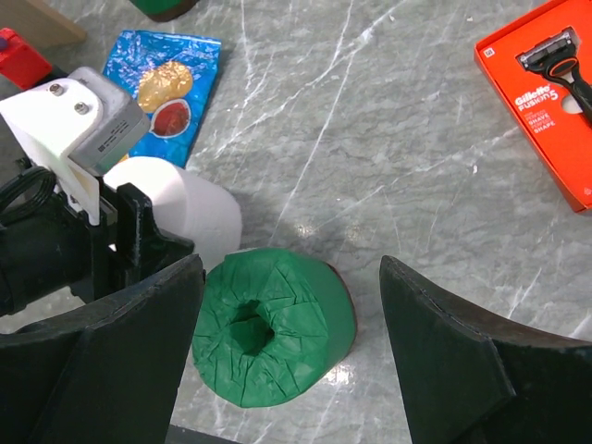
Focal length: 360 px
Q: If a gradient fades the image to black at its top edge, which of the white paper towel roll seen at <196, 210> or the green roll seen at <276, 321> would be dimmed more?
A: the white paper towel roll
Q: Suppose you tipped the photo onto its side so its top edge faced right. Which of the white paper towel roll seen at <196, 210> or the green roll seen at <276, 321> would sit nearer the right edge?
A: the white paper towel roll
